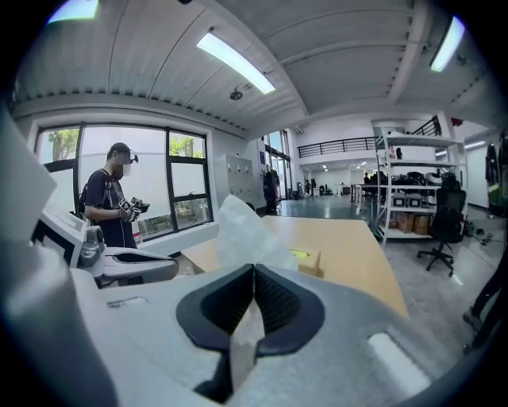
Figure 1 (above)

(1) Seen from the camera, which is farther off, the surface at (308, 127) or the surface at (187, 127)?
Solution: the surface at (308, 127)
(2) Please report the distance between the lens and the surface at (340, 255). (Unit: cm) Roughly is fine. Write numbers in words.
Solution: forty-five centimetres
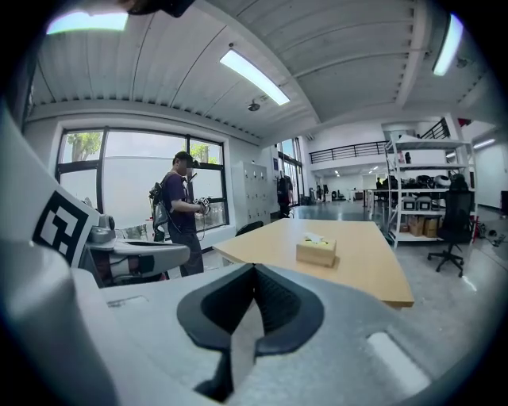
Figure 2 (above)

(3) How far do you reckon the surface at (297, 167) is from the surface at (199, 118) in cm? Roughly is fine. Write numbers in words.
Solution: three hundred ninety-six centimetres
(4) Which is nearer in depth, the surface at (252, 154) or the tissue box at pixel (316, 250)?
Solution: the tissue box at pixel (316, 250)
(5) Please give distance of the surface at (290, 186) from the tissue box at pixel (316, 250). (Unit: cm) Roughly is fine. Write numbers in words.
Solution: three hundred forty-one centimetres
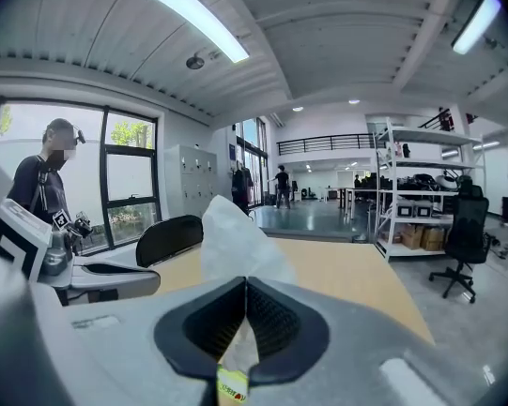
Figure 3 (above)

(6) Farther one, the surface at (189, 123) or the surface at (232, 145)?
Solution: the surface at (232, 145)
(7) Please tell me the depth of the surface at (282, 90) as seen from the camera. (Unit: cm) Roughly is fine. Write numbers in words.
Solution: two hundred five centimetres
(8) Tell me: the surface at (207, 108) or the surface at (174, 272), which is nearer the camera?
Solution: the surface at (174, 272)
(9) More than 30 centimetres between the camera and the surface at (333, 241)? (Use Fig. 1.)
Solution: yep
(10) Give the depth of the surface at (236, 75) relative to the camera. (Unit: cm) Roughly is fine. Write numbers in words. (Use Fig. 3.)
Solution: one hundred sixty-three centimetres
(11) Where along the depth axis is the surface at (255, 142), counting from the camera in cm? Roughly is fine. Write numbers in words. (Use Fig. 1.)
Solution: three hundred sixty-two centimetres
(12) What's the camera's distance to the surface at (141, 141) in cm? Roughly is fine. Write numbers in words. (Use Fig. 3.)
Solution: one hundred eighty-two centimetres
